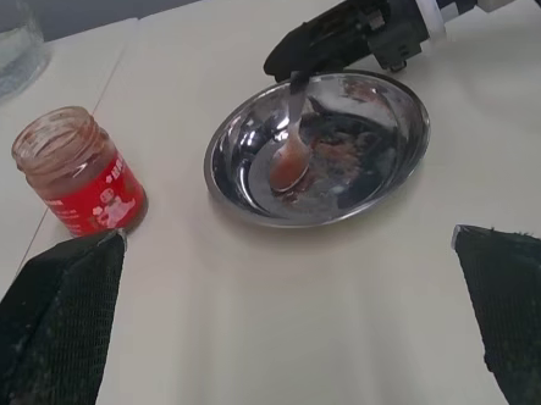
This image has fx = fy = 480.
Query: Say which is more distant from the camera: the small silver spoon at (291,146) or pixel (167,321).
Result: The small silver spoon at (291,146)
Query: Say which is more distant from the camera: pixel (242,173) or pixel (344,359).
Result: Pixel (242,173)
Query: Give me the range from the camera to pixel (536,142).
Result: 29.0 centimeters
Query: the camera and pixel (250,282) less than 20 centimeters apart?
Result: Nope
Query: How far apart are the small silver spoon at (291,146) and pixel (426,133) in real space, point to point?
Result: 9.2 centimeters
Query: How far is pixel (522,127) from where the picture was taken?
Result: 30.0 centimeters
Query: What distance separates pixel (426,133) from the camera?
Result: 28.4 centimeters
